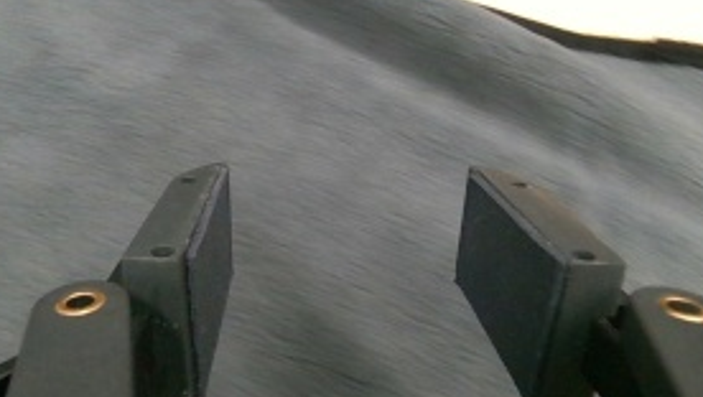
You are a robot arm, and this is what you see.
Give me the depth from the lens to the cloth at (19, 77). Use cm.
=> Maybe 16.6 cm.
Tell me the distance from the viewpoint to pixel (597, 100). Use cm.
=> It's roughly 19.8 cm from the lens.
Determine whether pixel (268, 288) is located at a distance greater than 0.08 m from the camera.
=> Yes
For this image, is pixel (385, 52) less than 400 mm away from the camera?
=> Yes
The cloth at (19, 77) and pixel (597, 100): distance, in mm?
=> Straight line: 192 mm.
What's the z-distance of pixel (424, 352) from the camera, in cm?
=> About 13.9 cm.
